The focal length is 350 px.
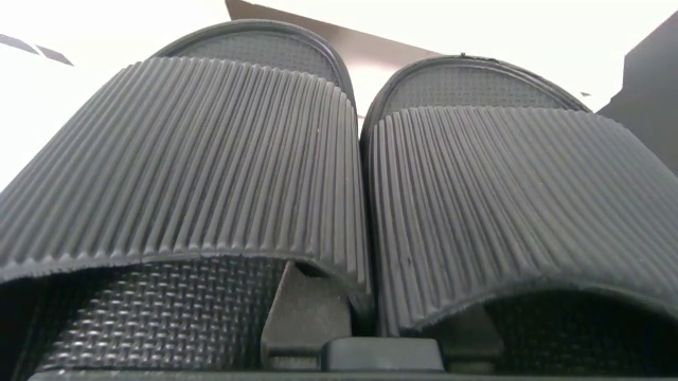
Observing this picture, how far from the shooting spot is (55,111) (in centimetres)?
121.5

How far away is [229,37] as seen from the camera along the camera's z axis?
5.03 inches

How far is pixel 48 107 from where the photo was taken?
122.2 centimetres

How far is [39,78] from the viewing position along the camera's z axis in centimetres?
125.3

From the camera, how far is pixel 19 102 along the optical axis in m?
1.229

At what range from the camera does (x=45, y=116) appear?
1.211 meters

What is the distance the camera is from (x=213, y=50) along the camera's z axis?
0.123 m

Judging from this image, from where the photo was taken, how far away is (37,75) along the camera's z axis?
4.123 ft
